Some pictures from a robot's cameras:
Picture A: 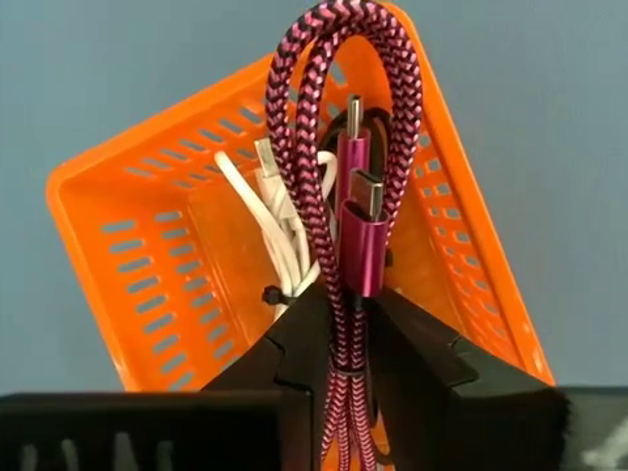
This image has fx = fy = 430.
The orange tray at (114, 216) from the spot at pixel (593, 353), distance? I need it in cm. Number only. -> 17.6
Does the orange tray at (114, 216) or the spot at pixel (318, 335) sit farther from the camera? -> orange tray at (114, 216)
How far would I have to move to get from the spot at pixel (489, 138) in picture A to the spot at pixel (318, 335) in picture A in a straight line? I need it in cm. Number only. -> 11.1
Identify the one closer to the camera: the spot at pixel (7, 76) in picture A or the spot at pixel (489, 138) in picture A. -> spot at pixel (489, 138) in picture A
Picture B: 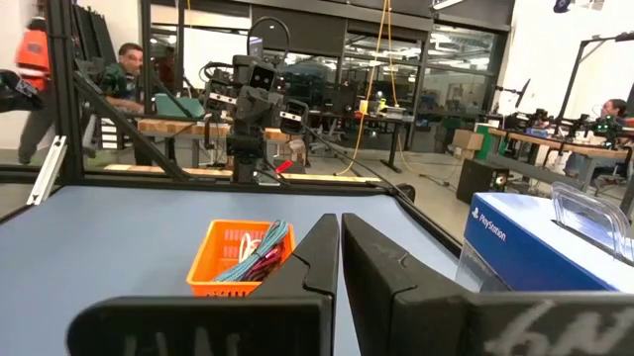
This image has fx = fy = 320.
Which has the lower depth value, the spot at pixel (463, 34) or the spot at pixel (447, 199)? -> spot at pixel (447, 199)
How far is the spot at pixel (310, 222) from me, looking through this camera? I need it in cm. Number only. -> 60.4
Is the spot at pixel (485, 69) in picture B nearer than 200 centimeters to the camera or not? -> No.
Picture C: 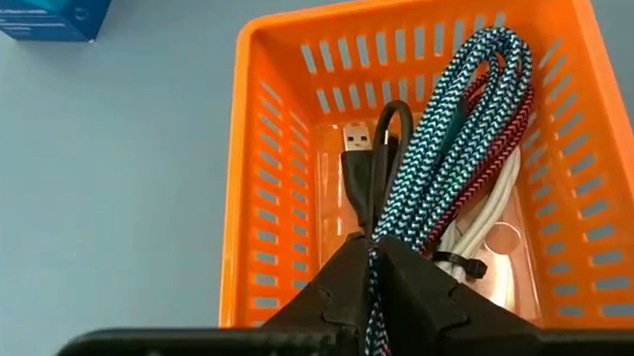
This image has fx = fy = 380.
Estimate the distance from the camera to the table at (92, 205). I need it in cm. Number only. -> 20.6
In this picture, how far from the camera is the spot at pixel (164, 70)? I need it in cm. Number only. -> 22.8
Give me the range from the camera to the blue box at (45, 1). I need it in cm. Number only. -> 22.0
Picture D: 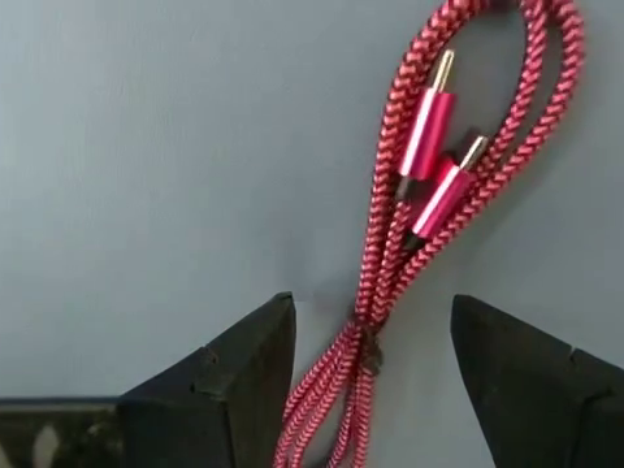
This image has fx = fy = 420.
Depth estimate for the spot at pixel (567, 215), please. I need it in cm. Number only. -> 11.5
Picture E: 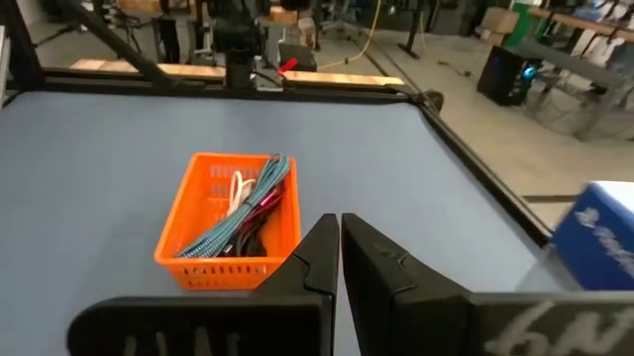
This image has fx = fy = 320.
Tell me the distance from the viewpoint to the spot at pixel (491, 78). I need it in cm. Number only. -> 309.4
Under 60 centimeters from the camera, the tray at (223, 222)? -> Yes.
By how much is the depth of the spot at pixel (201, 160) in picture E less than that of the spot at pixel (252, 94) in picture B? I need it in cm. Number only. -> 19.9
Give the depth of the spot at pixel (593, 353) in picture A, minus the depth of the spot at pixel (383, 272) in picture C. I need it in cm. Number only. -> 6.3
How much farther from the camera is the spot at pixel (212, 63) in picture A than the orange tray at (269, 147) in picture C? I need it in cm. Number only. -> 2.7
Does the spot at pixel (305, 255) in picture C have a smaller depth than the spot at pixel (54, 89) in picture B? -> Yes.
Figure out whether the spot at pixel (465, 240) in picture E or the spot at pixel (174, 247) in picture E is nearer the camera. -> spot at pixel (174, 247) in picture E
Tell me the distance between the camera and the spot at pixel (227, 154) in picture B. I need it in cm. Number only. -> 73.7
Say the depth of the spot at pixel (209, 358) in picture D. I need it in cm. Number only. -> 7.1
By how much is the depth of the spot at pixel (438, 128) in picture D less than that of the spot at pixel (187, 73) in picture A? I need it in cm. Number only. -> 7.1
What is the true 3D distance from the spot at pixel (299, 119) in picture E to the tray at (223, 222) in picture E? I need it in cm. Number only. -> 30.7
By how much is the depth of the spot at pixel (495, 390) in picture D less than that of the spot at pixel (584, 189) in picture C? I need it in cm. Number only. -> 3.5
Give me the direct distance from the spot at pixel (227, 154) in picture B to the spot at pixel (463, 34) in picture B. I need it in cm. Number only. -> 523.4
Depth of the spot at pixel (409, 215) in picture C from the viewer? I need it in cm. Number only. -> 12.8
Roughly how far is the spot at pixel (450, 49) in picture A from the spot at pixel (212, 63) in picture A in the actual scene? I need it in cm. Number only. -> 9.1
